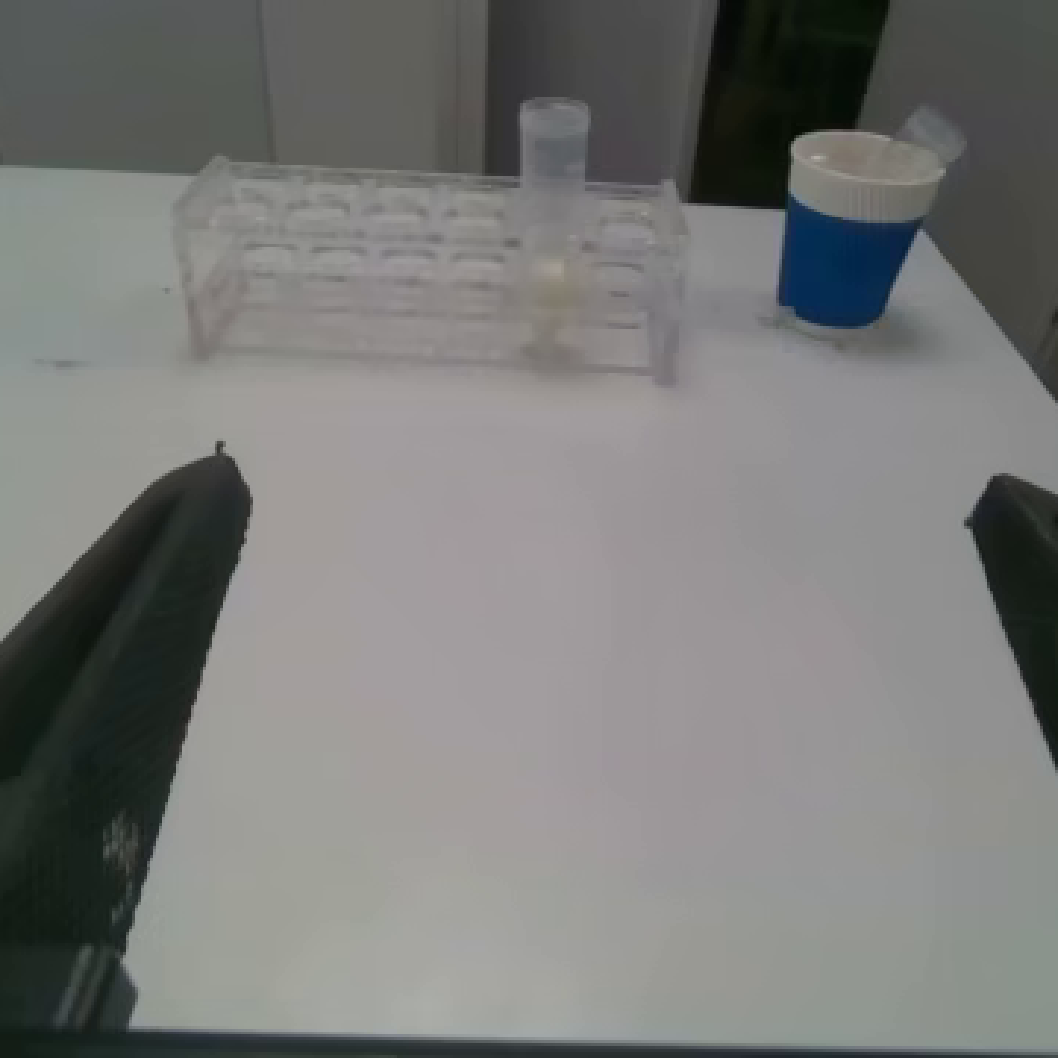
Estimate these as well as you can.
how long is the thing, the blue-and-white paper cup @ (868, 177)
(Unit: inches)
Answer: 4.0 in
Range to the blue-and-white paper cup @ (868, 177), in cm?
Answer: 49.7 cm
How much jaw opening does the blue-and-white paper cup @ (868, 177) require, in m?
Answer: 0.063 m
